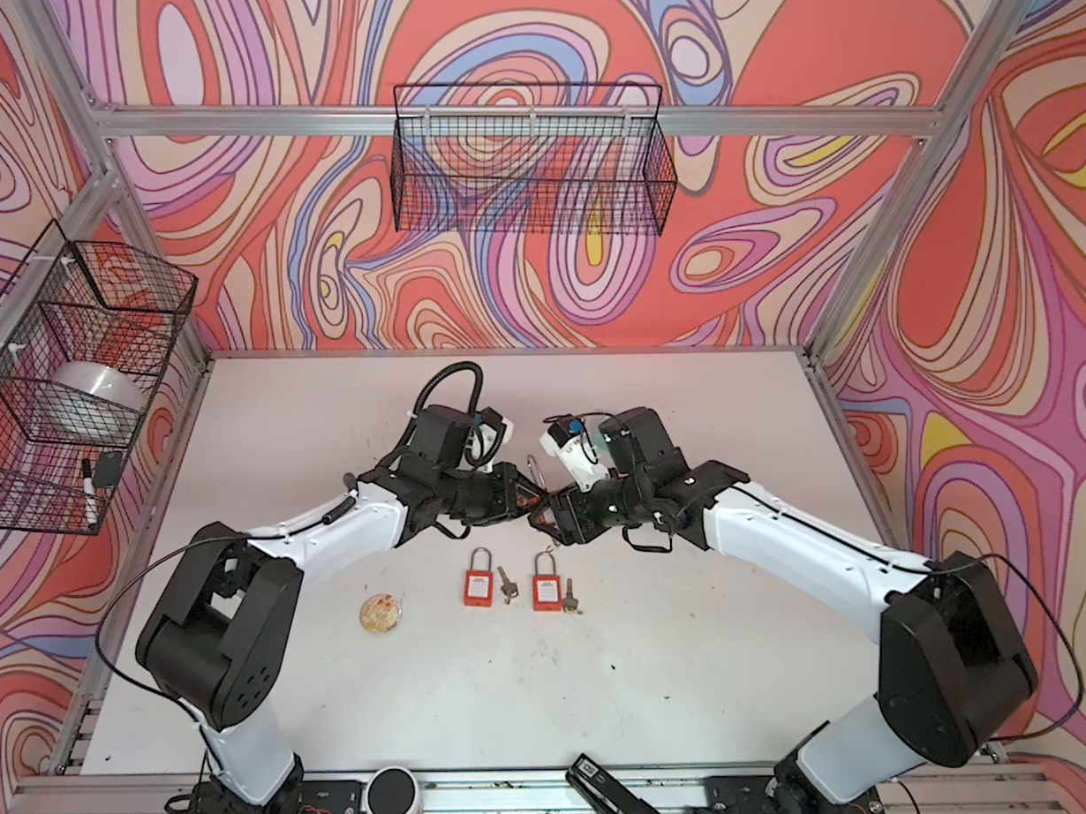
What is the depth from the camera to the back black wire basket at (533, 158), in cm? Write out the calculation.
Opposite edges: (533, 82), (533, 234)
Real size ≈ 23.8 cm
Size in the image = 234 - 82 = 152 px
Focal length ≈ 650 px
Distance from the camera = focal length · real size / size in the image = 650 · 23.8 / 152 = 101.8 cm
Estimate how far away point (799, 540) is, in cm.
54.1
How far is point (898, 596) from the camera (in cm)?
46.7
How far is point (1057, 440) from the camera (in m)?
0.758
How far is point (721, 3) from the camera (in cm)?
84.7
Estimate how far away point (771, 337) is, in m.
1.284
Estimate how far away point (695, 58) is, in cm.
89.4
